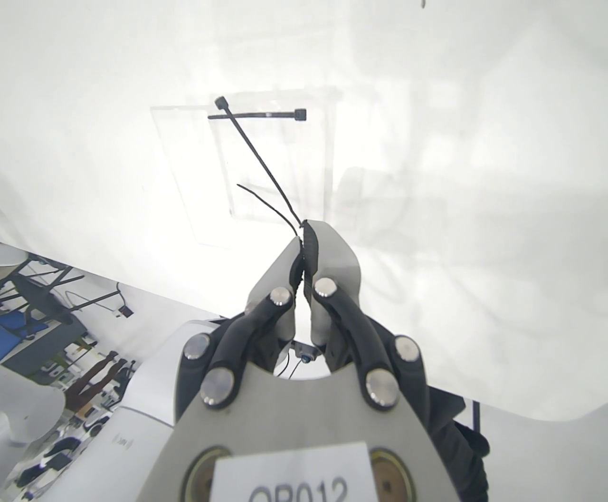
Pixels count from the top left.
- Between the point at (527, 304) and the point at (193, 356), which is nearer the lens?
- The point at (193, 356).
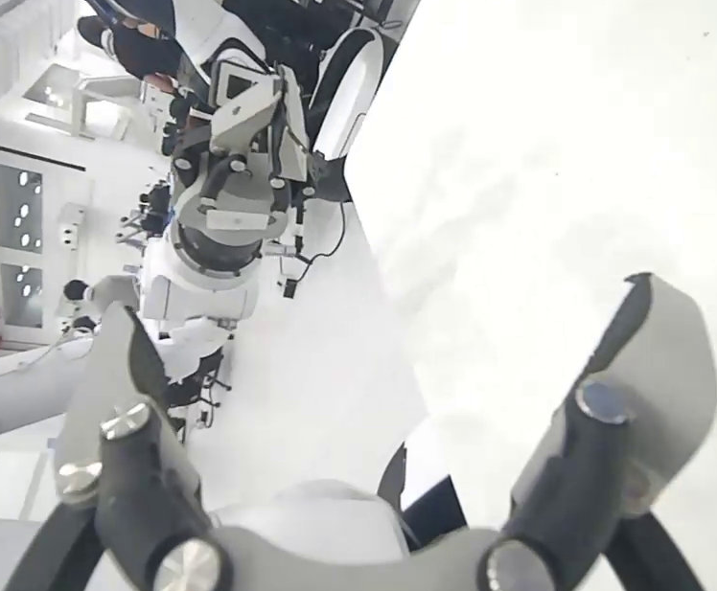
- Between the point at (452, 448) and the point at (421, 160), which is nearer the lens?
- The point at (452, 448).
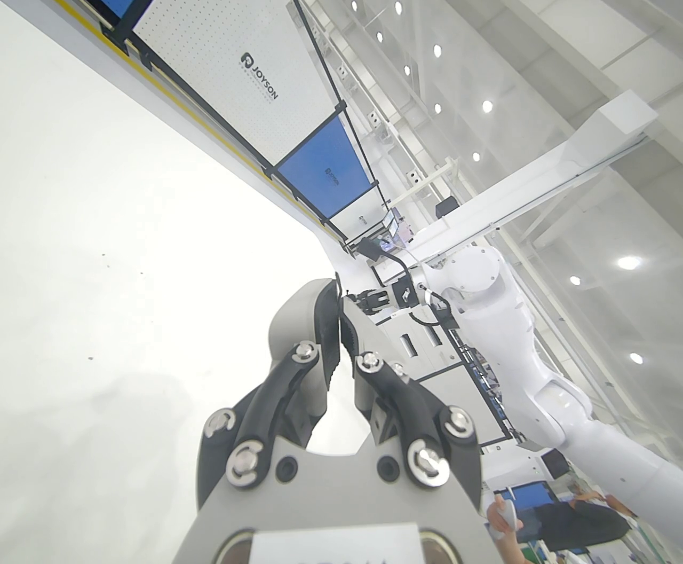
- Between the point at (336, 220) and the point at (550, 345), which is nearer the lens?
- The point at (336, 220).
